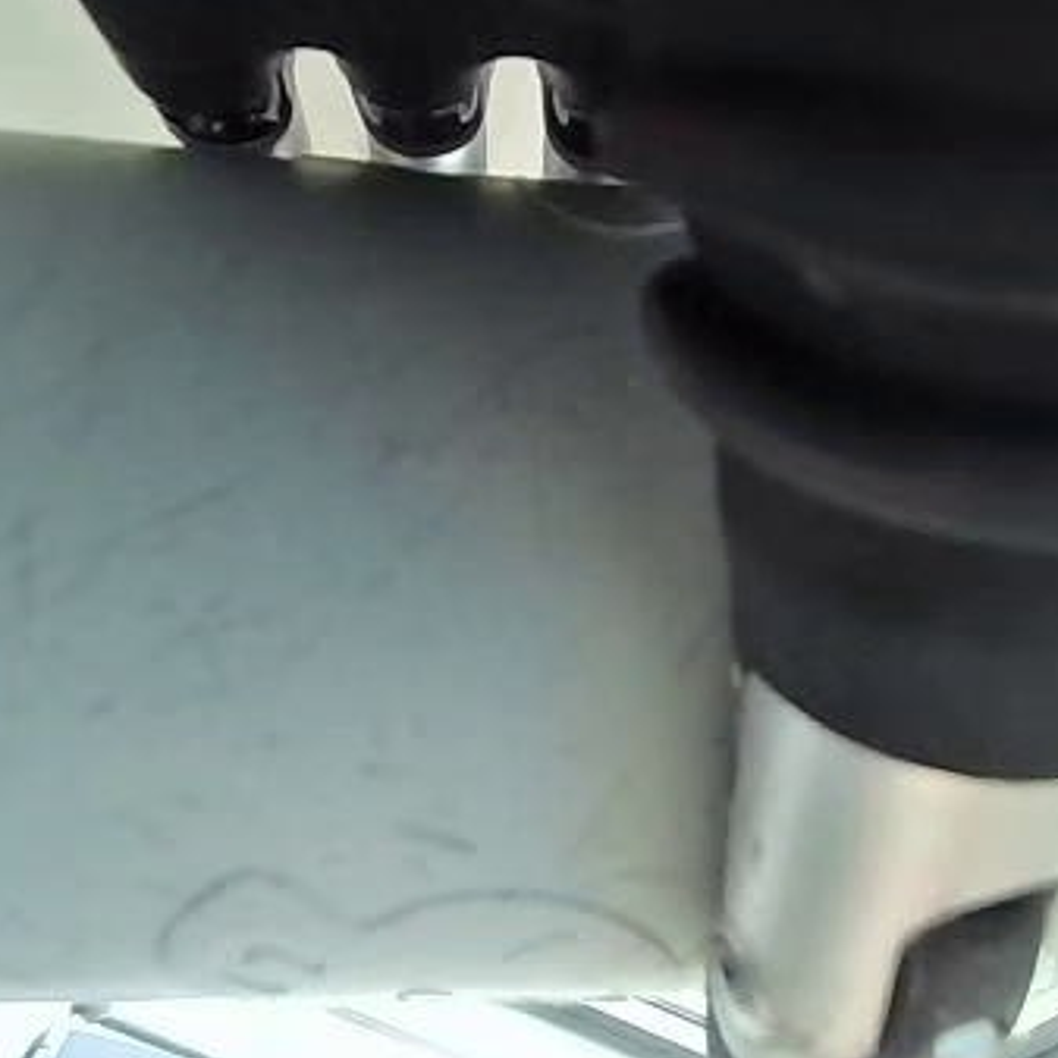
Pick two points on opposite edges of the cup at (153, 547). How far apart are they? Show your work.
Actual size ≈ 8.2 cm
Endpoints: (153, 149), (153, 996)
Apparent size = 996 − 149 = 847 px
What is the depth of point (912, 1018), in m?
0.07
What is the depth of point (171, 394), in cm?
8.1
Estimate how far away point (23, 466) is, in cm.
7.9
